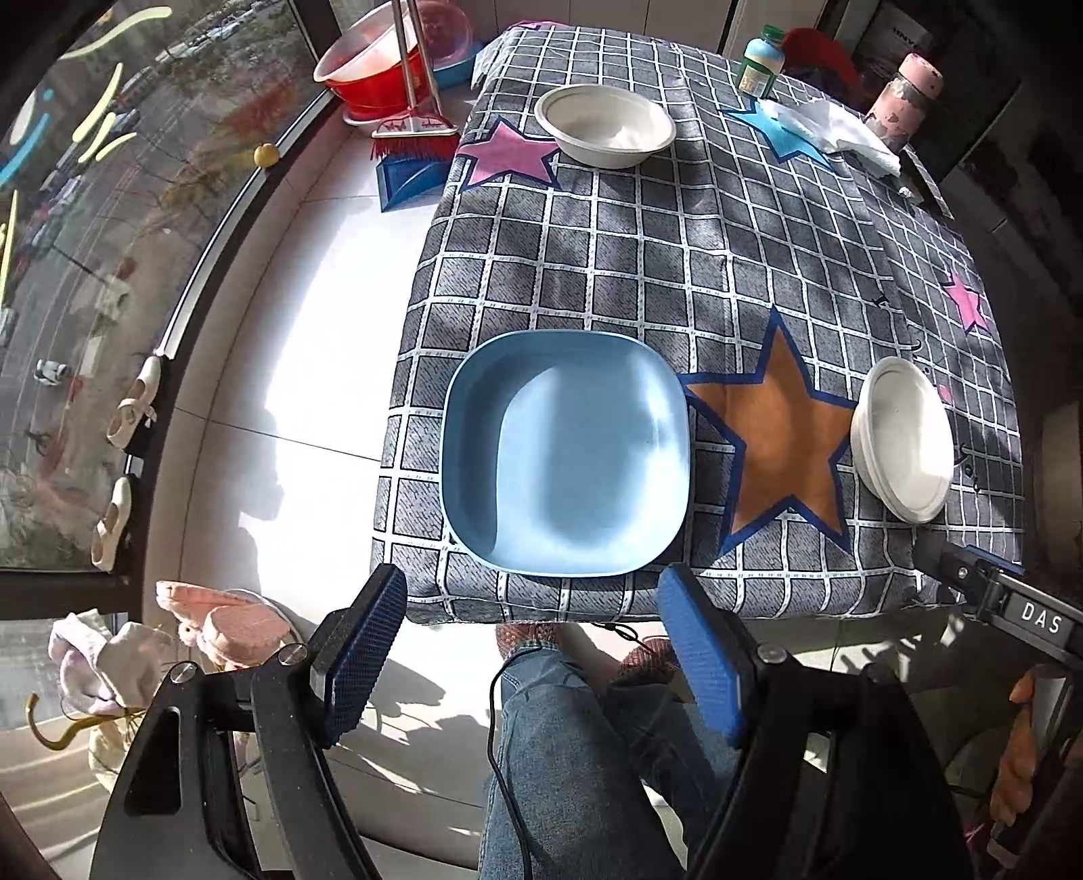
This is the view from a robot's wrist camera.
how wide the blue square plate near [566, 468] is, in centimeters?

I'd put it at 14.3 cm.

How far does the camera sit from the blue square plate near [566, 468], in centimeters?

The camera is 25.4 cm from the blue square plate near [566, 468].

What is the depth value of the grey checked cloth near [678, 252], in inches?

Roughly 11.6 in.

